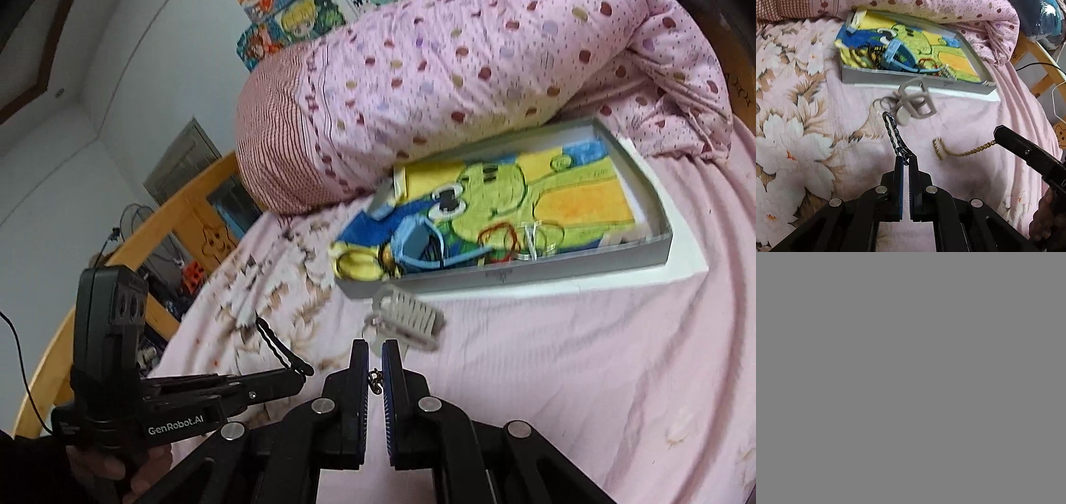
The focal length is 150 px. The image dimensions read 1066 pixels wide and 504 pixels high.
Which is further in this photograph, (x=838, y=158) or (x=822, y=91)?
(x=822, y=91)

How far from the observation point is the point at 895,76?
8.32 inches

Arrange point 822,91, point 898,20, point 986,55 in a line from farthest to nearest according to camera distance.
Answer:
point 986,55 → point 898,20 → point 822,91

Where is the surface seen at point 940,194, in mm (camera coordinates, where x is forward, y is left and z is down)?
(72, -16, 37)

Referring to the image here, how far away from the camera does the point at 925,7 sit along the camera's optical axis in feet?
0.90

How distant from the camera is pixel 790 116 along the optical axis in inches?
5.51

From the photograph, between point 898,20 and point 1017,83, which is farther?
point 1017,83

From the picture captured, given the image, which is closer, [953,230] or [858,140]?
[953,230]

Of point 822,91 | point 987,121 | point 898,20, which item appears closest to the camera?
point 822,91

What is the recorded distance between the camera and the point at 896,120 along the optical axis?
0.655ft

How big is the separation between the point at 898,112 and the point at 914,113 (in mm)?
24

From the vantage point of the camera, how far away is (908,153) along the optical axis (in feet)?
0.40

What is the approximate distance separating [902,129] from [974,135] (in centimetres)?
13.4

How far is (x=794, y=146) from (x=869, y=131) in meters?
0.10

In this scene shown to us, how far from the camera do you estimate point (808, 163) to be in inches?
5.03

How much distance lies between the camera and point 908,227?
0.13 metres

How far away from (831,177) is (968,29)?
571 mm

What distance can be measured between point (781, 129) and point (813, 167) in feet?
0.22

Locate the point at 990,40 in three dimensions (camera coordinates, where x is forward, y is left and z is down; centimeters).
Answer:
(43.2, -30.5, -31.9)

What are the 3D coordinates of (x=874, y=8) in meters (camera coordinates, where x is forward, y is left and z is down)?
(0.267, 0.086, -0.287)

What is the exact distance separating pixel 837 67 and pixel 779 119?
0.12 meters

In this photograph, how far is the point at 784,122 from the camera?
0.13 m

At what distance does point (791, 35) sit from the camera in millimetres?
196
